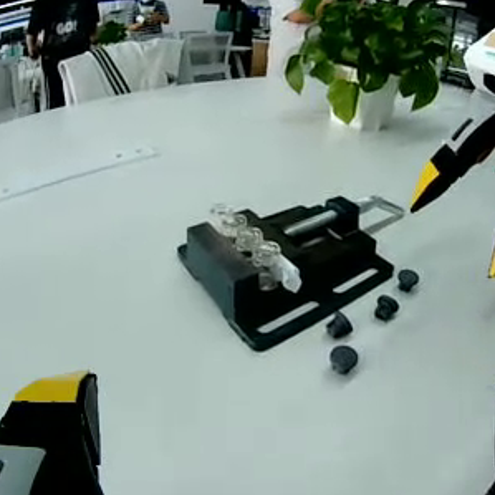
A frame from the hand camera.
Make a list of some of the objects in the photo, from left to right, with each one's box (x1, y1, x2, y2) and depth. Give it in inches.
1. green potted plant: [94, 20, 127, 45], 92.5 in
2. white chair: [179, 33, 232, 83], 104.7 in
3. black rubber stopper: [326, 311, 353, 339], 9.6 in
4. black rubber stopper: [329, 346, 359, 376], 8.5 in
5. black rubber stopper: [374, 295, 399, 321], 10.4 in

